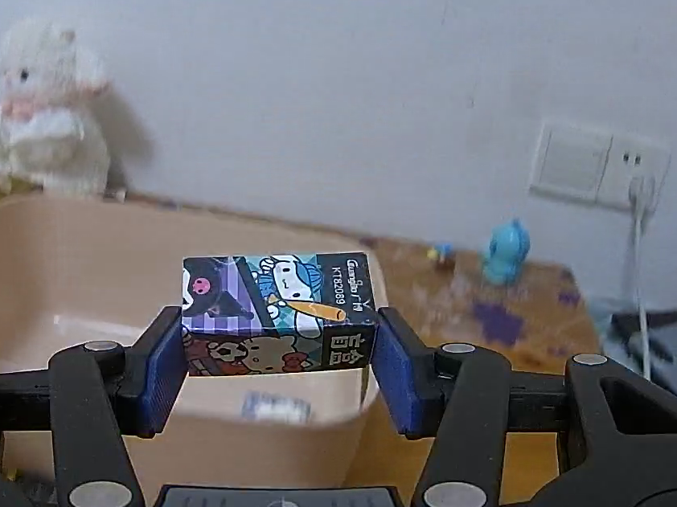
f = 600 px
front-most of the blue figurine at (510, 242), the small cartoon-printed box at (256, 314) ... small cartoon-printed box
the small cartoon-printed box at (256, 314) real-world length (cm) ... 4.2
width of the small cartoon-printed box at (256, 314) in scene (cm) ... 2.7
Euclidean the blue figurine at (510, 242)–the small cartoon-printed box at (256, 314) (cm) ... 53.5
